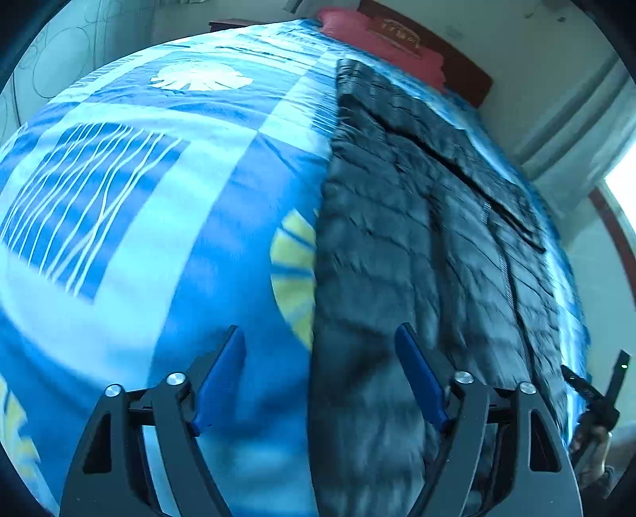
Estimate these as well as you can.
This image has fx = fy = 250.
Which is nearer to us in this shot, the surface at (x=525, y=236) or the surface at (x=471, y=245)?
A. the surface at (x=525, y=236)
B. the surface at (x=471, y=245)
B. the surface at (x=471, y=245)
I need the depth offset of the surface at (x=486, y=263) relative to the surface at (x=176, y=346), please.
A. 11 cm
B. 8 cm
A. 11 cm
Would you say the surface at (x=192, y=321) is behind the surface at (x=408, y=313), depth-wise, from the camera's view?
A. No
B. Yes
A. No
How far back from the lens is the surface at (x=353, y=193)?
A. 19 cm
B. 9 cm
A. 19 cm
Estimate the real-world distance between the surface at (x=176, y=346) and the surface at (x=525, y=236).
A. 56 cm
B. 26 cm
A. 56 cm
Measure how far the surface at (x=353, y=193) and the surface at (x=408, y=313) are from each other.
A. 16 cm
B. 10 cm
B. 10 cm
In the actual world, the surface at (x=192, y=321) is how far from the surface at (x=471, y=245)?
A. 13 cm
B. 25 cm
B. 25 cm
